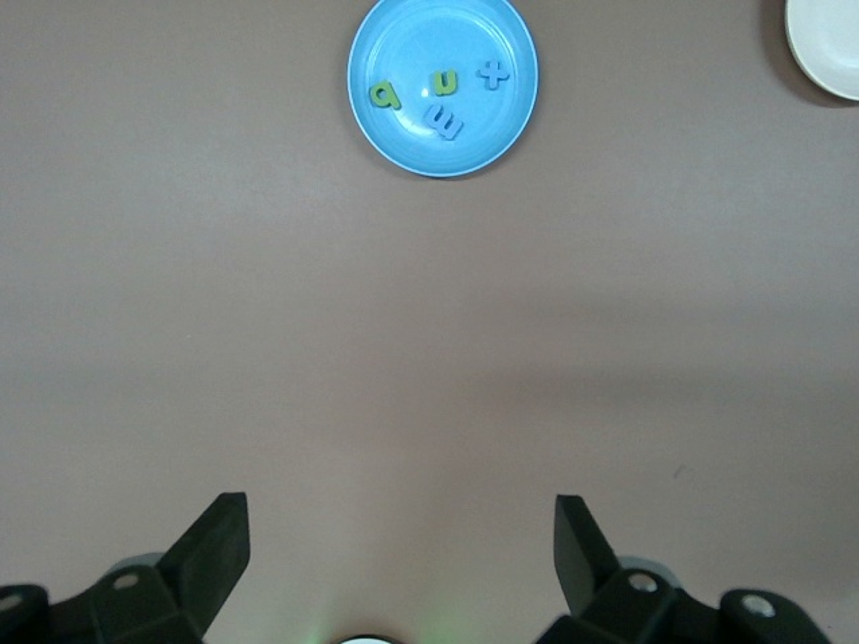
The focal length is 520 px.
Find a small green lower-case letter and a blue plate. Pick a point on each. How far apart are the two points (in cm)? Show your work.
Small green lower-case letter: at (383, 94), depth: about 55.7 cm
Blue plate: at (443, 70), depth: about 55.9 cm
Gap in the image plane: about 7.0 cm
Depth gap = 55.9 - 55.7 = 0.2 cm
Total distance = sqrt(gap in the image plane^2 + depth gap^2) = sqrt(7.0^2 + 0.2^2) = 7.0 cm
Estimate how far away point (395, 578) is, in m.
0.671
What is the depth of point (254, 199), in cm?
58.8
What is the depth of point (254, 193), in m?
0.587
